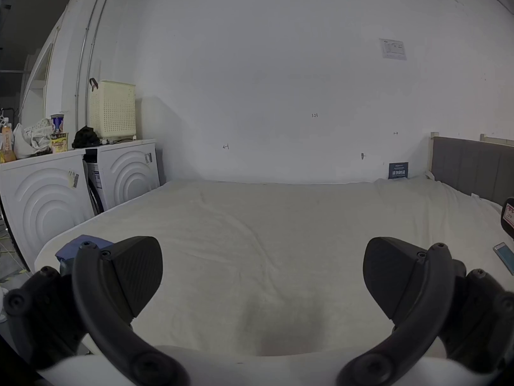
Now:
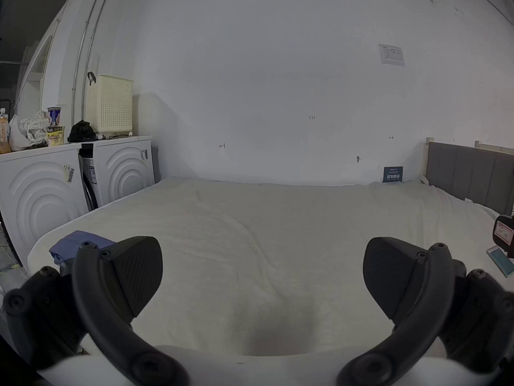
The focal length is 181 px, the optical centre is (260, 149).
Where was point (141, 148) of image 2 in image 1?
[145, 151]
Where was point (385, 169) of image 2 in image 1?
[390, 165]
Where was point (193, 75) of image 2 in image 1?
[194, 77]
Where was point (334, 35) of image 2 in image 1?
[334, 31]
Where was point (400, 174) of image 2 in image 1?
[405, 170]
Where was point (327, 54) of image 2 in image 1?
[327, 51]
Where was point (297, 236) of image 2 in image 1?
[301, 236]
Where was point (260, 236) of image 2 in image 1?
[263, 237]
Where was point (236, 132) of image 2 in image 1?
[239, 132]
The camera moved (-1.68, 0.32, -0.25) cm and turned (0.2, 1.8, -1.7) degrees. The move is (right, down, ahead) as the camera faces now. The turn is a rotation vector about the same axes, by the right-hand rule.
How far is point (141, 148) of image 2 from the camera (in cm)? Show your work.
In image 1: (145, 151)
Lens distortion: too large to triangulate
Depth by eye ~ 118.8 cm
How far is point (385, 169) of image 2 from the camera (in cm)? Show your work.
In image 1: (390, 165)
Lens distortion: too large to triangulate
Depth by eye ~ 112.1 cm
